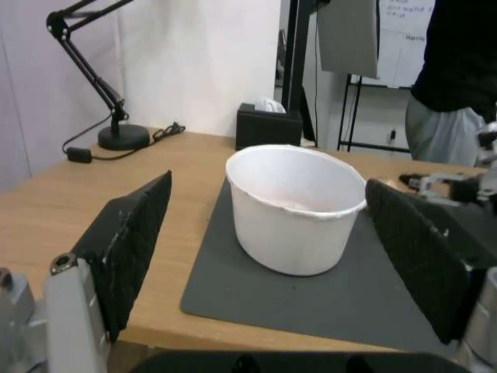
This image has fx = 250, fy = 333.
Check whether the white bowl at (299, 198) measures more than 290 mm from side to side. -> No.
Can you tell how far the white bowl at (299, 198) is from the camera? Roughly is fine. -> About 507 mm.
